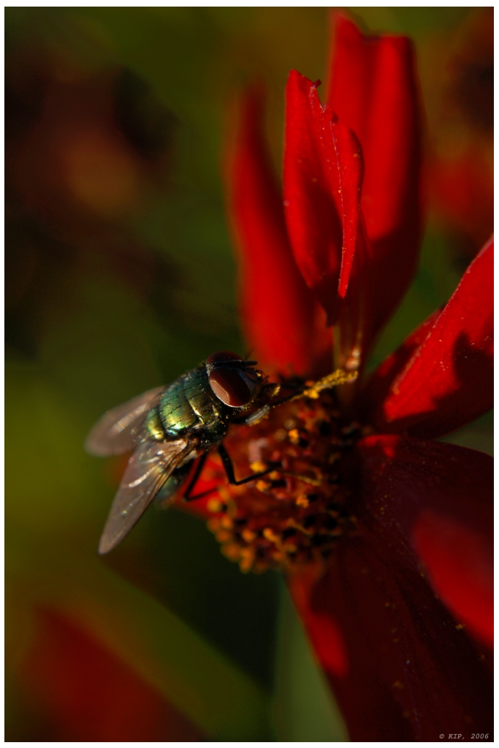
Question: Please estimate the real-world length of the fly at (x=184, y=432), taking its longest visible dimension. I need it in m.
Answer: 0.011 m.

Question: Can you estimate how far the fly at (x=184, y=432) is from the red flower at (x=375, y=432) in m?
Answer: 0.007 m.

